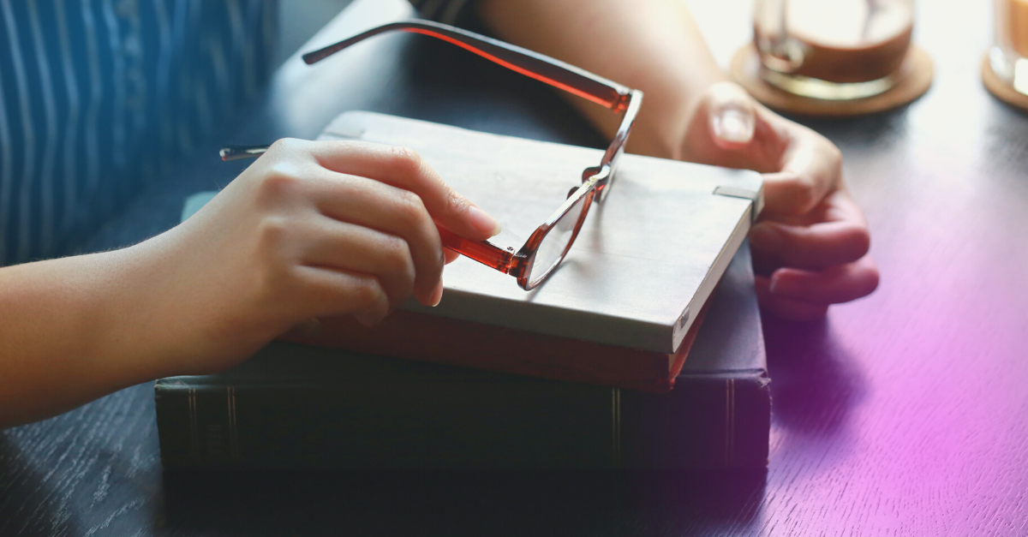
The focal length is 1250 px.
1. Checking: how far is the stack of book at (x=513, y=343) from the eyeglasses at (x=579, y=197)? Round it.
Somewhere around 6 cm.
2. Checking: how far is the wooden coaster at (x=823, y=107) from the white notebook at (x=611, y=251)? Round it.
Somewhere around 26 cm.
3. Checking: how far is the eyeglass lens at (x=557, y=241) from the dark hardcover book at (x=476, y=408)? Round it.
Somewhere around 7 cm.
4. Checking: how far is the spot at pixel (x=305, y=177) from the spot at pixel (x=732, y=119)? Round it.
Somewhere around 24 cm.
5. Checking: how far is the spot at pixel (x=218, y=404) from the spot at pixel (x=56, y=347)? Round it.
Somewhere around 6 cm.
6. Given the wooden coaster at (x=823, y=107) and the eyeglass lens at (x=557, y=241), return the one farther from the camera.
The wooden coaster is more distant.
